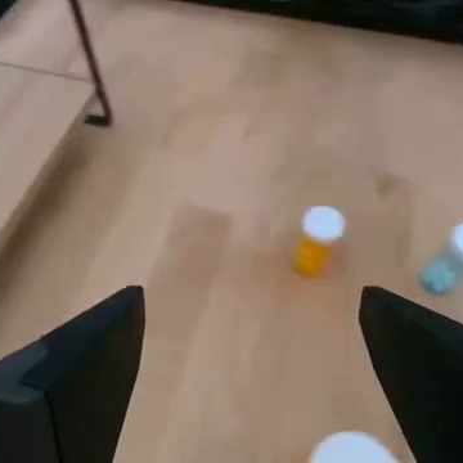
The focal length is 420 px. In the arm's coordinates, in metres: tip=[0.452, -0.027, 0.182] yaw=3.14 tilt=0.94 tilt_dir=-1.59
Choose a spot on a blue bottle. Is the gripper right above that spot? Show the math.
Blue bottle: at (455, 255)
Where the gripper would land: (225, 428)
Offset right in the image ≈ 0.147 m
Offset up in the image ≈ 0.091 m
Image right, in the arm's axes = (cos(yaw), sin(yaw)) = (cos(3.14), sin(3.14)) = (-1.000, 0.002)
Image up, in the arm's axes = (-sin(yaw), cos(yaw)) = (-0.002, -1.000)
Move = offset right × image right + offset up × image up = 0.147 × (-1.000, 0.002) + 0.091 × (-0.002, -1.000) = (-0.147, -0.091) m
New position = tip + move = (0.452, -0.027) + (-0.147, -0.091) = (0.305, -0.118) m
Distance to move = √((-0.147)² + (-0.091)²) = 0.173 m
Lined up (within 0.02 m)? 0.173 ≥ 0.02, so no
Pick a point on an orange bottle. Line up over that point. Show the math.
Orange bottle: at (314, 242)
Where the gripper would land: (225, 428)
Offset right in the image ≈ 0.057 m
Offset up in the image ≈ 0.101 m
Image right, in the arm's axes = (cos(yaw), sin(yaw)) = (cos(3.14), sin(3.14)) = (-1.000, 0.002)
Image up, in the arm's axes = (-sin(yaw), cos(yaw)) = (-0.002, -1.000)
Move = offset right × image right + offset up × image up = 0.057 × (-1.000, 0.002) + 0.101 × (-0.002, -1.000) = (-0.057, -0.101) m
New position = tip + move = (0.452, -0.027) + (-0.057, -0.101) = (0.395, -0.128) m
Distance to move = √((-0.057)² + (-0.101)²) = 0.116 m
Lined up to begin with (within 0.02 m)? 0.116 ≥ 0.02, so no
